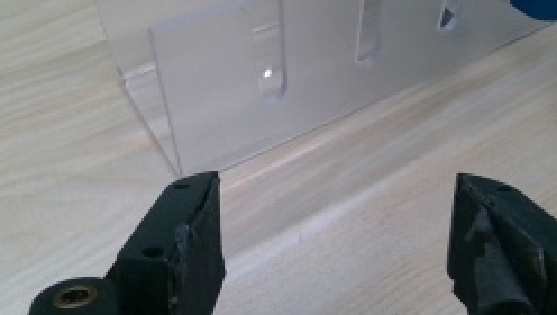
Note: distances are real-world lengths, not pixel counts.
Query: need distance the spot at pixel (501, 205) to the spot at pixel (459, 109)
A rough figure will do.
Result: I get 13 cm.
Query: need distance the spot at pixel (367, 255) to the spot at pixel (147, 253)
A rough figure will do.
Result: I get 10 cm.
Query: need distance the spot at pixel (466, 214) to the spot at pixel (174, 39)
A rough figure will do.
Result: I get 8 cm.
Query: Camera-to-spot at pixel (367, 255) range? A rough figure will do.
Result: The spot at pixel (367, 255) sits about 16 cm away.
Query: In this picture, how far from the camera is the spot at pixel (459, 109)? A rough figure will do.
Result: About 20 cm.
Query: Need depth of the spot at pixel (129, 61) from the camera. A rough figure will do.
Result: It's roughly 21 cm from the lens.
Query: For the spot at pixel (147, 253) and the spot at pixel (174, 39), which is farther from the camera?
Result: The spot at pixel (174, 39).
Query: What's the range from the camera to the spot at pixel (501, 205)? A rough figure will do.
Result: The spot at pixel (501, 205) sits about 9 cm away.
